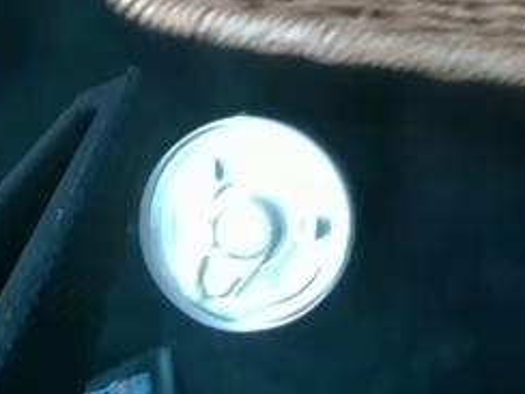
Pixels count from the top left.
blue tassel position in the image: Not in frame
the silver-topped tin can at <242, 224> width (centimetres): 6.6
